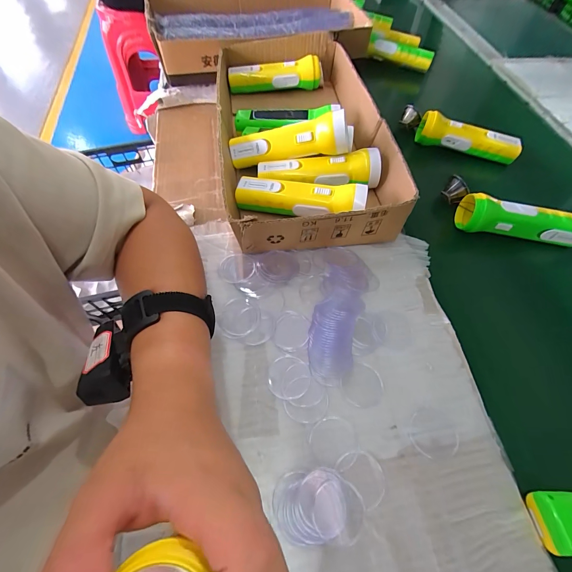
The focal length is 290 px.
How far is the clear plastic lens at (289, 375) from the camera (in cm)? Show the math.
Opposite edges: (289, 356), (289, 399)
Actual size ≈ 4.5 cm
Apparent size = 399 − 356 = 43 px
Distance = focal length × actual size ÷ apparent size = 290 × 4.5 ÷ 43 = 30.3 cm
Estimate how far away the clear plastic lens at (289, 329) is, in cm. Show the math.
Opposite edges: (290, 311), (290, 352)
Actual size ≈ 4.5 cm
Apparent size = 352 − 311 = 41 px
Distance = focal length × actual size ÷ apparent size = 290 × 4.5 ÷ 41 = 31.8 cm
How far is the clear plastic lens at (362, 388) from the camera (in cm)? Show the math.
Opposite edges: (362, 363), (362, 408)
Actual size ≈ 4.5 cm
Apparent size = 408 − 363 = 45 px
Distance = focal length × actual size ÷ apparent size = 290 × 4.5 ÷ 45 = 29.0 cm
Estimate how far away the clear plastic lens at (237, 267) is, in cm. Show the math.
Opposite edges: (218, 269), (255, 269)
Actual size ≈ 4.6 cm
Apparent size = 255 − 218 = 37 px
Distance = focal length × actual size ÷ apparent size = 290 × 4.6 ÷ 37 = 36.1 cm
